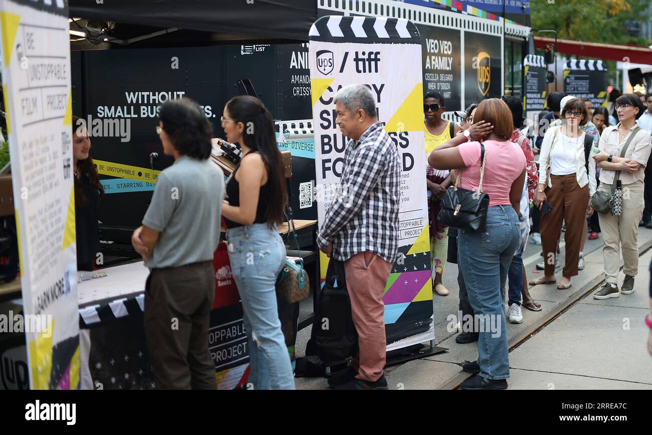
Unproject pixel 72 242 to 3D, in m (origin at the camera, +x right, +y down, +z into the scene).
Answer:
(-1.25, 0.12, 3.52)

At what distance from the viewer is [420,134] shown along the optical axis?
215 inches

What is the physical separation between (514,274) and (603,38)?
21.8 meters

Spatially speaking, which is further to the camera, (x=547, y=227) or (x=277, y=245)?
(x=547, y=227)

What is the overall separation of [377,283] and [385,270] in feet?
0.33

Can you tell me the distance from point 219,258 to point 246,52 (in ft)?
8.87

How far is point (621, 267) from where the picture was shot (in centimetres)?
891

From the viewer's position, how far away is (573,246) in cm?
753

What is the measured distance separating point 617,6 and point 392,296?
71.7 ft

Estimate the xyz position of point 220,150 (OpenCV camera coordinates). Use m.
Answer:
(-0.79, -0.50, 5.39)

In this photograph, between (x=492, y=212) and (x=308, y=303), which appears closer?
(x=492, y=212)

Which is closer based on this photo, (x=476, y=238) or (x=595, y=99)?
(x=476, y=238)

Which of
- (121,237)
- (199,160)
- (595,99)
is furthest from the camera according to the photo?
(595,99)

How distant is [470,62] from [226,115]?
6.56 metres

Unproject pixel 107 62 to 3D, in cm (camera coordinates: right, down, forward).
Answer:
(-204, -144, 666)

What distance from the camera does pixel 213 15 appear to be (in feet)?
15.9

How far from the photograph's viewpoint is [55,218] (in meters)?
3.25

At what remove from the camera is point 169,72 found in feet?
21.4

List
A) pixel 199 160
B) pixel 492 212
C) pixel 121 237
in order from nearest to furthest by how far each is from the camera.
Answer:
pixel 199 160 < pixel 492 212 < pixel 121 237

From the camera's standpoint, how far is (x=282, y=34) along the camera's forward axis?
210 inches

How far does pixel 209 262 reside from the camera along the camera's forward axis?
3727 millimetres

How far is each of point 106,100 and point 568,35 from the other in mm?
21021

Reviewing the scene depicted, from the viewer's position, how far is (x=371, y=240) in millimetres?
4484
